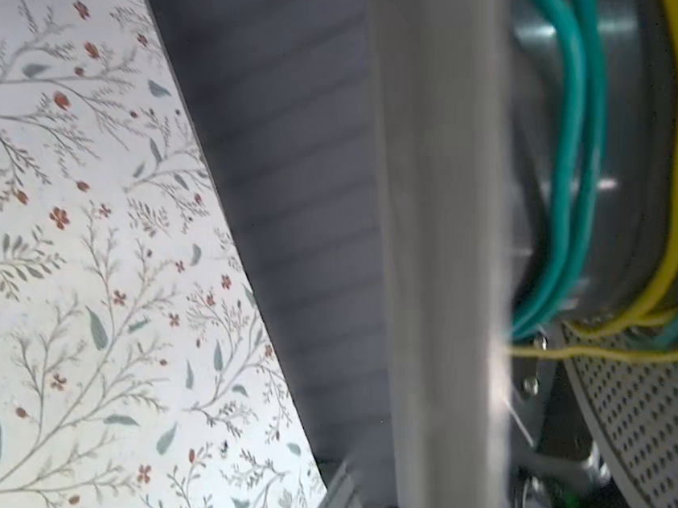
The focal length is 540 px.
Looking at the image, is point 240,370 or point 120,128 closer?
point 120,128

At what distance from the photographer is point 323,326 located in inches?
28.94

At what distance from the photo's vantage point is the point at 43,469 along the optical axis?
0.421 m

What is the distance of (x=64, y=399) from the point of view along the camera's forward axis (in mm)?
447

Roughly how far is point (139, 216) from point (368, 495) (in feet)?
1.522

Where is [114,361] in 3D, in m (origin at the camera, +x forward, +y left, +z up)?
(0.493, 0.182, -0.082)

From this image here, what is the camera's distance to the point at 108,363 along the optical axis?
487mm

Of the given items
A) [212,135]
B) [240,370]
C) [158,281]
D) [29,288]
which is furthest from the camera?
[212,135]

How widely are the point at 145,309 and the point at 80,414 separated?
107 mm

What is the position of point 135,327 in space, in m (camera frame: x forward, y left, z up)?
(0.520, 0.175, -0.060)

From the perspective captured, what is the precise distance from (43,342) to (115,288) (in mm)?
79

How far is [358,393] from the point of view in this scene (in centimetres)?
73.6

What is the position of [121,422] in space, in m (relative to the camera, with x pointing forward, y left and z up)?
(0.484, 0.173, -0.128)

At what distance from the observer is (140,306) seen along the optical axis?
0.531 metres

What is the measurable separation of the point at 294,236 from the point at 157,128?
8.11 inches

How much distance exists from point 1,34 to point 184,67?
274 mm

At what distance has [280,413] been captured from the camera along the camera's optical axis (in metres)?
0.668

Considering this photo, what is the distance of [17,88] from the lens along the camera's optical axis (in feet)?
1.582

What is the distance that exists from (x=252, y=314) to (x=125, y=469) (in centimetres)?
23.1

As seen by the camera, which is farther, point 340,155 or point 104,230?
point 340,155

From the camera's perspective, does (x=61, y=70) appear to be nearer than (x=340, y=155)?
Yes

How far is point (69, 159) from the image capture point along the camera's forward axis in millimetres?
506

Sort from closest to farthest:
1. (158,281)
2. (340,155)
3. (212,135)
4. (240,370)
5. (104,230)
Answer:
(104,230) < (158,281) < (240,370) < (340,155) < (212,135)
